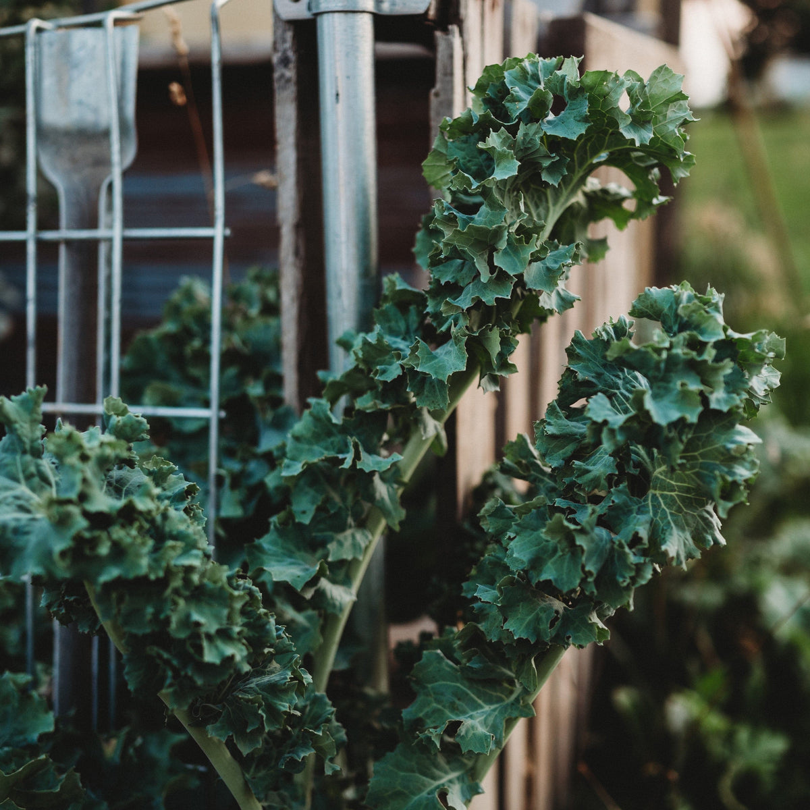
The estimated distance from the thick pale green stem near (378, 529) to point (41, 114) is 42.5 cm.
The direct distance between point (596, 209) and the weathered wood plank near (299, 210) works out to 21.9 cm.
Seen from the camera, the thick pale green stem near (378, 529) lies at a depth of 79.9 cm.
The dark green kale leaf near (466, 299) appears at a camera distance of 71.4 cm.
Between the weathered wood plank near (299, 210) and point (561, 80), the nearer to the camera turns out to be point (561, 80).
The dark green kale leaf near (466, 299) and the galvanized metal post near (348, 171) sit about 16.1 cm from each other.
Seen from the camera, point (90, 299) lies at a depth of 94.2 cm.
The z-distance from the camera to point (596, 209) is 81.4 cm.
